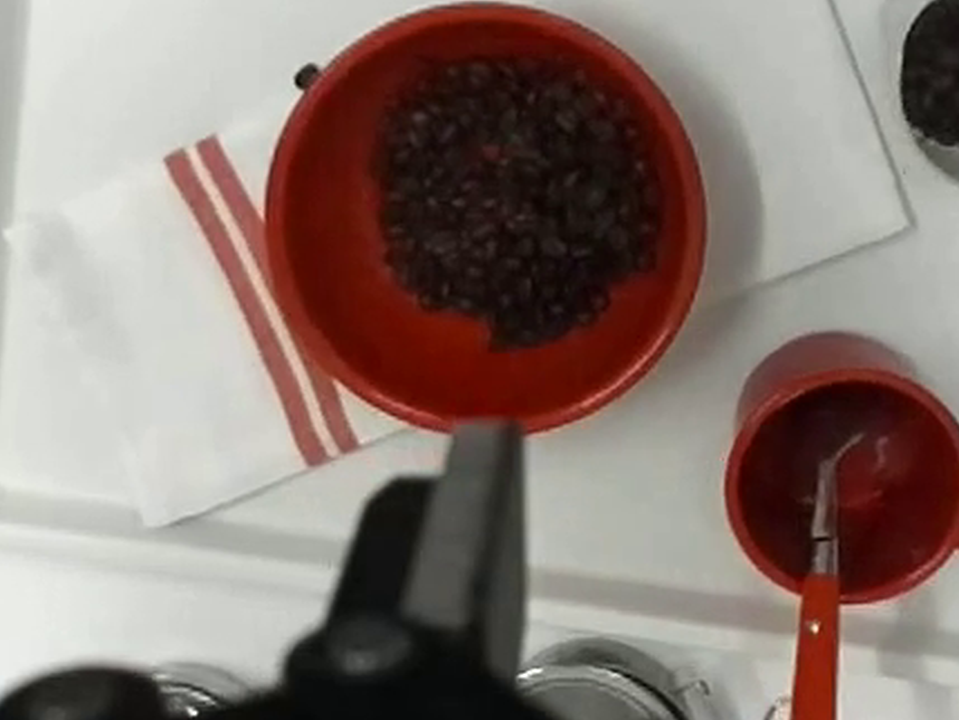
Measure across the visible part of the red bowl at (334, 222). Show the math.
Actual size ≈ 16.3 cm
Edge pixels: (266, 211), (704, 221)
Apparent size = sqrt((704 - 266)^2 + (221 - 211)^2) = 438 px
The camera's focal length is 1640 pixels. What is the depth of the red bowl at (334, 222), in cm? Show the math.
Depth = focal length * actual size / apparent size = 1640 * 16.3 / 438 = 61.0 cm
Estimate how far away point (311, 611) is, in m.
0.695
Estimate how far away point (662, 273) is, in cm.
62.9
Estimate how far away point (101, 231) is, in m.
0.663
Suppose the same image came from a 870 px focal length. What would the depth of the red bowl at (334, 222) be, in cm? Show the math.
Depth = focal length * actual size / apparent size = 870 * 16.3 / 438 = 32.4 cm
